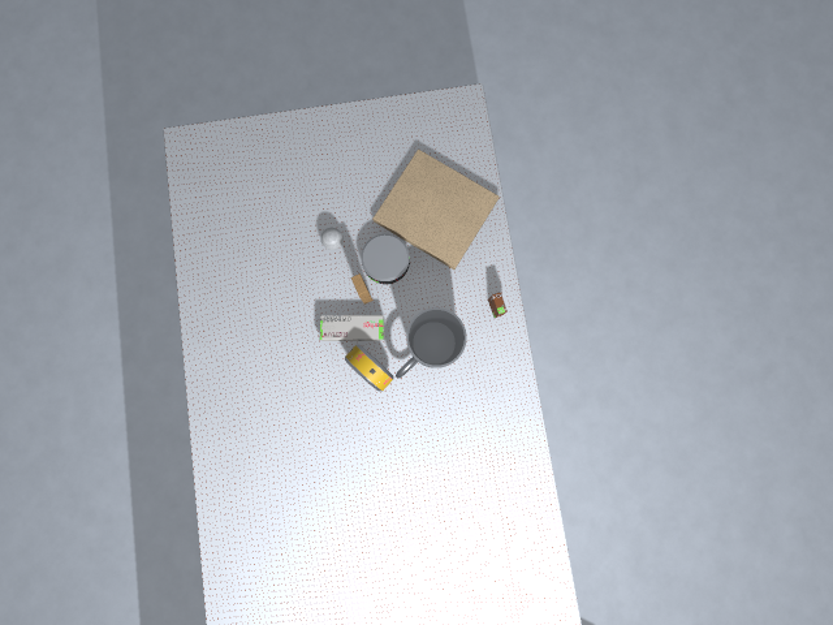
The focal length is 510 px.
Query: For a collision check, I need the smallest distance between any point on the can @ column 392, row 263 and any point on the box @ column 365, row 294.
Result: 1.3 cm
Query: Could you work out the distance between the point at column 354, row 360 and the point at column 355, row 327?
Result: 7.3 cm
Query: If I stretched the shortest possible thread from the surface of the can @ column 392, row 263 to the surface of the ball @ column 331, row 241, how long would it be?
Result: 4.0 cm
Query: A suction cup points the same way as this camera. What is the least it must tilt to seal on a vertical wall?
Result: 82°
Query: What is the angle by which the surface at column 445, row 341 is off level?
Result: 0°
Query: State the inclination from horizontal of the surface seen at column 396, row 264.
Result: 1°
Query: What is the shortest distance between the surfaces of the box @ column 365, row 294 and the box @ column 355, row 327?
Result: 2.4 cm
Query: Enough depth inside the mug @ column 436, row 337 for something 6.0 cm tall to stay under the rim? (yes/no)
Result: Yes
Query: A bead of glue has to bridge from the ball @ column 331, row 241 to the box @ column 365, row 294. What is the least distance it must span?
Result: 7.6 cm
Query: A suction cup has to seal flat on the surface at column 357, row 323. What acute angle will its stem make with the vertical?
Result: 0°
